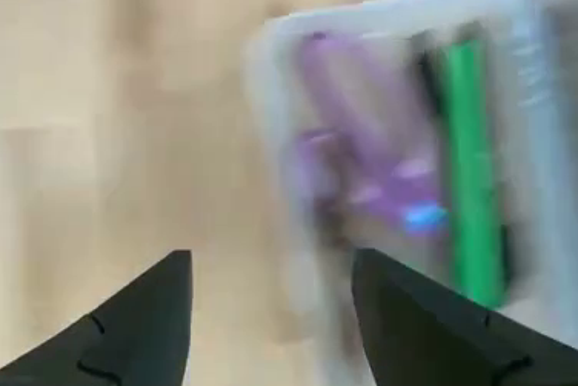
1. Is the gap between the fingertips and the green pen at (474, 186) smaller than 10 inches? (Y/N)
Y.
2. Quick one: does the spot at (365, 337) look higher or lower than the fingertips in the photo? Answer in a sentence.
The spot at (365, 337) is lower in the photo.
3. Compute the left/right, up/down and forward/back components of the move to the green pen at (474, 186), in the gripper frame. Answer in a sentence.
The TCP reaches the green pen at (474, 186) after a tool-frame translation of 10.4 centimeters to the right, 2.8 centimeters down and 13.3 centimeters forward.
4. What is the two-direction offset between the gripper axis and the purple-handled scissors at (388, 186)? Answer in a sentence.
To center the purple-handled scissors at (388, 186) on the tool axis, the gripper moves 5.8 centimeters to the right and 2.4 centimeters down.
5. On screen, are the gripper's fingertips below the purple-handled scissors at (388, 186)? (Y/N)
Y.
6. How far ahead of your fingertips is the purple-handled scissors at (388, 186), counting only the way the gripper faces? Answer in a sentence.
The remaining forward travel before the fingers are even with the purple-handled scissors at (388, 186) is 12.2 centimeters.
